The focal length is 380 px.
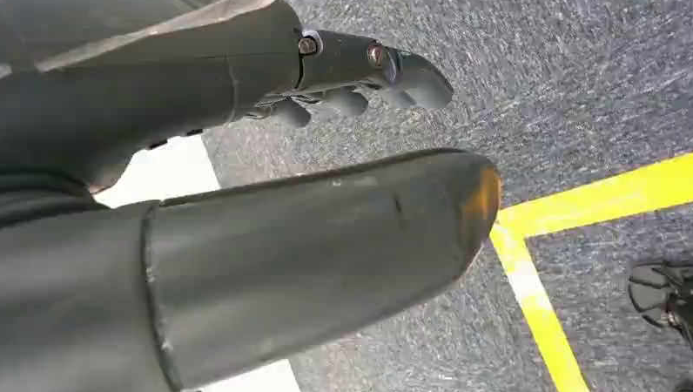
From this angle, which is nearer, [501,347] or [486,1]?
[486,1]

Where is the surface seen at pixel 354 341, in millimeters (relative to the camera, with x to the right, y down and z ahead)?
(24, 417, 1082)

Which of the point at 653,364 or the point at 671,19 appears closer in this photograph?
the point at 671,19

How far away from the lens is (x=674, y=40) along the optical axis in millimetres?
430

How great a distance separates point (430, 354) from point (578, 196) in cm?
52.0

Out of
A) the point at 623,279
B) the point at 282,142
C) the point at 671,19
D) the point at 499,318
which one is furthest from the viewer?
the point at 282,142

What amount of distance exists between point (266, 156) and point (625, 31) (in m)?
0.90

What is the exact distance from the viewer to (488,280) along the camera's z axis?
0.73 m

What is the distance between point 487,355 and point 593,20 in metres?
0.63

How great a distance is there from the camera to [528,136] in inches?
23.37

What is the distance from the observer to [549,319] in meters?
0.66

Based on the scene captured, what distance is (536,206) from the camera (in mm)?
617

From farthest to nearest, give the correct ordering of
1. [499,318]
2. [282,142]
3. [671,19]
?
[282,142] → [499,318] → [671,19]

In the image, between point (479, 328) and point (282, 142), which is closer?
point (479, 328)

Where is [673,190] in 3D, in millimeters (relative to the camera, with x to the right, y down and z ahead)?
(415, -7, 475)

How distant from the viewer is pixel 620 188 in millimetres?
519

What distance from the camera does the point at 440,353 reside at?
869mm

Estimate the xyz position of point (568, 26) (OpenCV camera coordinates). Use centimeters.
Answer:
(30.2, -23.0, 50.7)

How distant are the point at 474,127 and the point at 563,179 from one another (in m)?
0.17

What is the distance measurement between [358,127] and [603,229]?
51.3 cm

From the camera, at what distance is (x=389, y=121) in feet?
2.62

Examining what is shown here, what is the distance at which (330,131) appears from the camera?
0.93 m

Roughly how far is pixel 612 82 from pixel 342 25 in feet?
1.73
